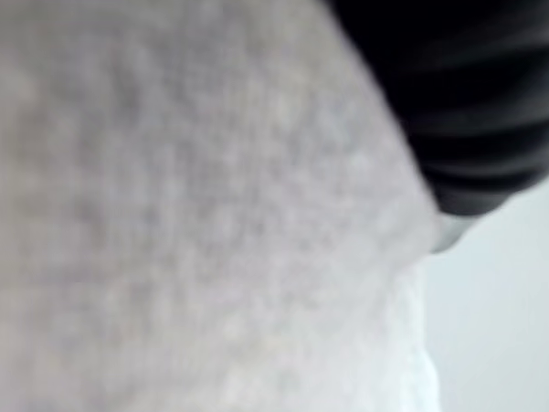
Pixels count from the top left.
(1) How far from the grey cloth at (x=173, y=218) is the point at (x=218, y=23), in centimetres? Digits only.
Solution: 5.6
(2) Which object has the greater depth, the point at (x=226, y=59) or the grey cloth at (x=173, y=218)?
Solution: grey cloth at (x=173, y=218)
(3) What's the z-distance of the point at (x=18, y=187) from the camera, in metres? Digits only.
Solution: 0.063
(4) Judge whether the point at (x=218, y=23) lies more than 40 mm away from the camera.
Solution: Yes
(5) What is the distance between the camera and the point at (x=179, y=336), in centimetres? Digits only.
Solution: 9.3
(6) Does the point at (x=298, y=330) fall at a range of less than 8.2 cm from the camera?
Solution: Yes
